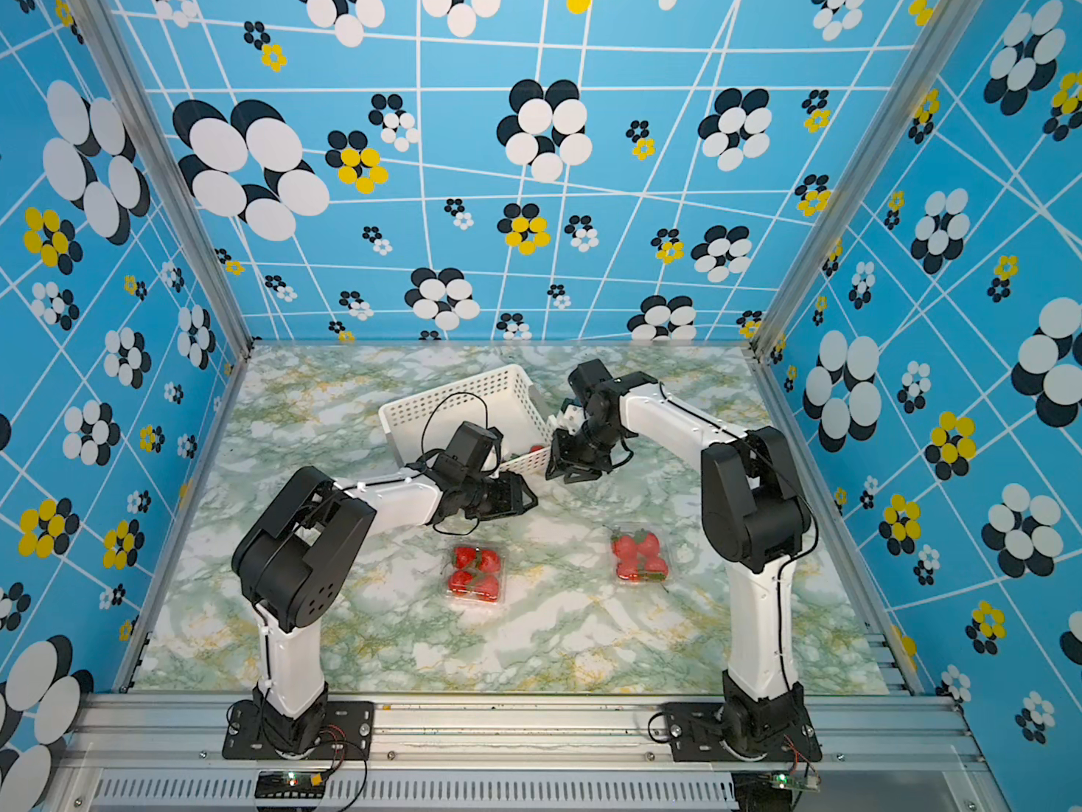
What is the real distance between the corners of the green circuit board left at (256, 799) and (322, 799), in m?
0.090
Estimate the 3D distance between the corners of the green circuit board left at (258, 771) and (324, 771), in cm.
9.8
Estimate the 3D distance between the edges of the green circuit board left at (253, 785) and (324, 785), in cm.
9.7
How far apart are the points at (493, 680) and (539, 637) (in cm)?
9.4
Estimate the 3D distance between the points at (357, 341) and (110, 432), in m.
0.548
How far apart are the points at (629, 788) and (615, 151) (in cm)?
96.0
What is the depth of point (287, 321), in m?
1.225
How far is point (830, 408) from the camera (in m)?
1.044
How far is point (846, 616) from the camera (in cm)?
85.3
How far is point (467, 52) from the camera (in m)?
0.814
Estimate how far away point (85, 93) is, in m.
0.769
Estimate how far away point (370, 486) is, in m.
0.590
